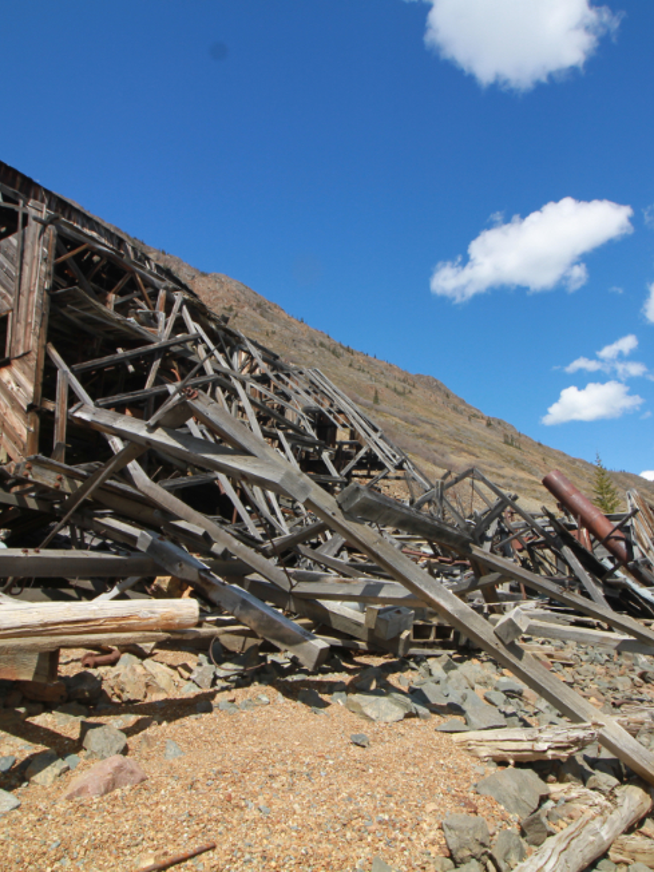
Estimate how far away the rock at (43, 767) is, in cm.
307.4
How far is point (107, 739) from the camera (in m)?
3.395
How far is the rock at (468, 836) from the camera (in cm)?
308.5
